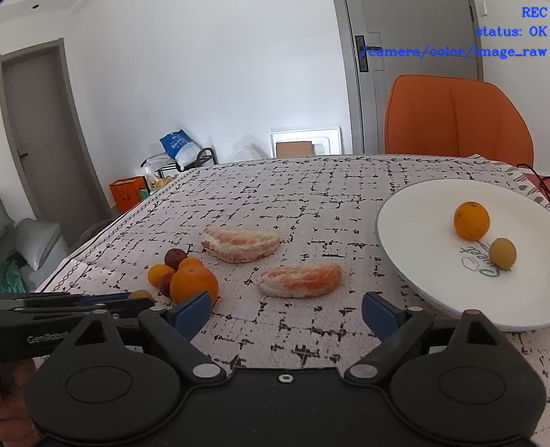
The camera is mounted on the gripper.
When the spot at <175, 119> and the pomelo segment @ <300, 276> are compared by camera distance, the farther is the spot at <175, 119>.
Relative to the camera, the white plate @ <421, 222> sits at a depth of 22.6 cm.
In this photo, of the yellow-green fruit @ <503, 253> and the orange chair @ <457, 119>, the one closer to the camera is the yellow-green fruit.
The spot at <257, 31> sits 136.2 cm from the camera.
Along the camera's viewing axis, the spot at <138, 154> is 212.5 cm out.
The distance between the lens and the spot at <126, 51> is 161.6 cm.
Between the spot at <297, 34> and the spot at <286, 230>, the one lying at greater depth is the spot at <297, 34>.
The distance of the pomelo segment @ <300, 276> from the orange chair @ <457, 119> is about 69.4 cm.
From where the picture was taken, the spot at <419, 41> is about 109.5 cm away.
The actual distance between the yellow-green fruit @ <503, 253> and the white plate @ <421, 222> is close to 8.6 cm.
